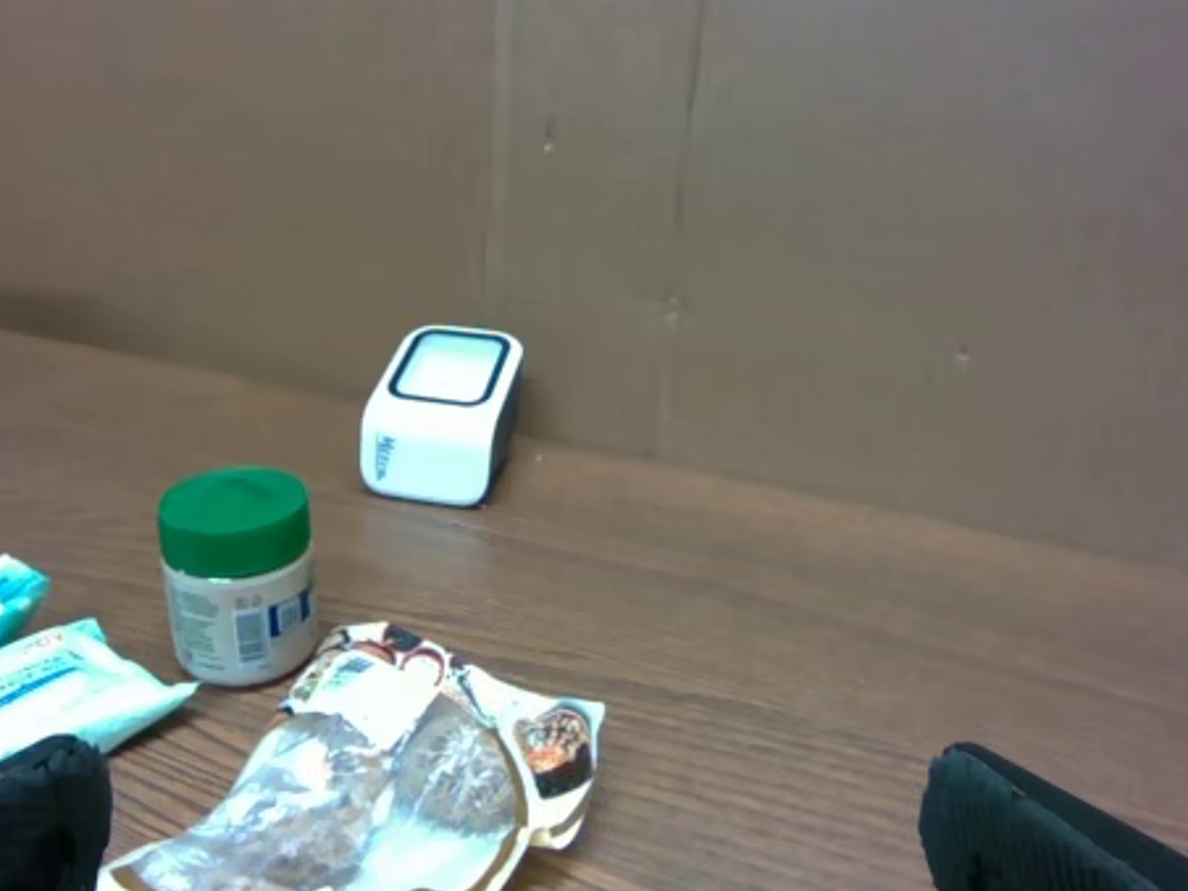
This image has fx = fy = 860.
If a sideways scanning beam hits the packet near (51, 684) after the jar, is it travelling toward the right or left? left
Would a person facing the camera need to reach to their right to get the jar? yes
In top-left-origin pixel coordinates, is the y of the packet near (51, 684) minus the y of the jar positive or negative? positive
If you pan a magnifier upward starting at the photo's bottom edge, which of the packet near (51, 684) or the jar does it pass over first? the packet
